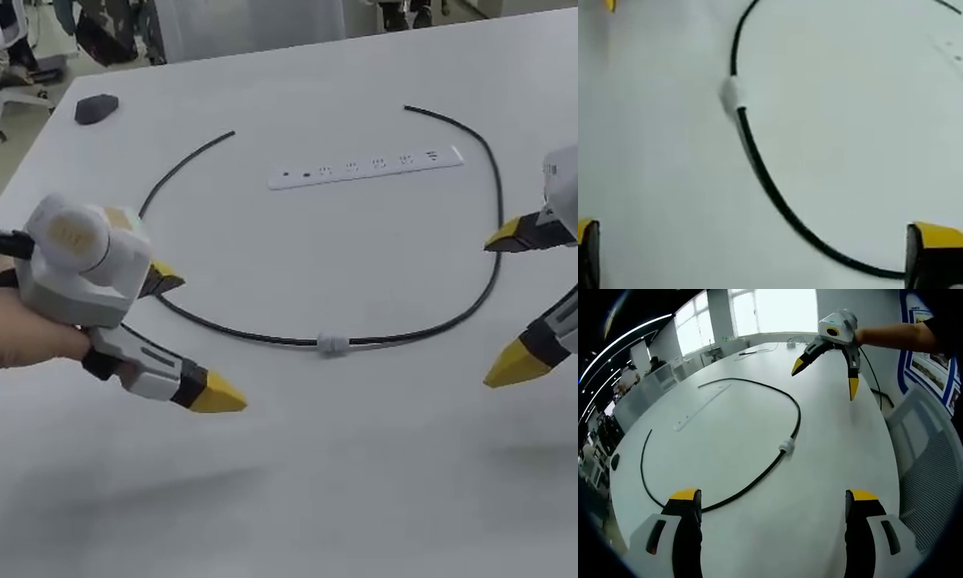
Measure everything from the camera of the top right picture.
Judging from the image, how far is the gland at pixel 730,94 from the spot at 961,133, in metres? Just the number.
0.259
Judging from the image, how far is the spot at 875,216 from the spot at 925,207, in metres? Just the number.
0.053
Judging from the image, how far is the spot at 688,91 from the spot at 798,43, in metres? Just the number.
0.143
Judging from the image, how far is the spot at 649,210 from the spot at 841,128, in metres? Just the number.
0.175
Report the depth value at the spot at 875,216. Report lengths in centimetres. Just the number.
20.8
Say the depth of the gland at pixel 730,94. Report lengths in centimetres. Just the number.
25.4
